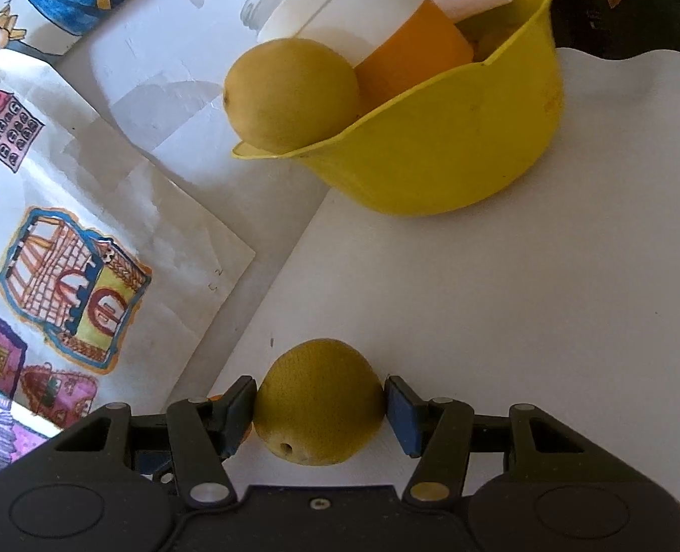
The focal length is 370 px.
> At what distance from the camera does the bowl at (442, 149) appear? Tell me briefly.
Measured from the camera, the bowl at (442, 149) is 0.148 m away.
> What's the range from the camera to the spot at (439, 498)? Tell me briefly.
Measured from the camera, the spot at (439, 498) is 0.054 m away.
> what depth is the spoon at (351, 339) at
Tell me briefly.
I can't tell, because I don't see any spoon.
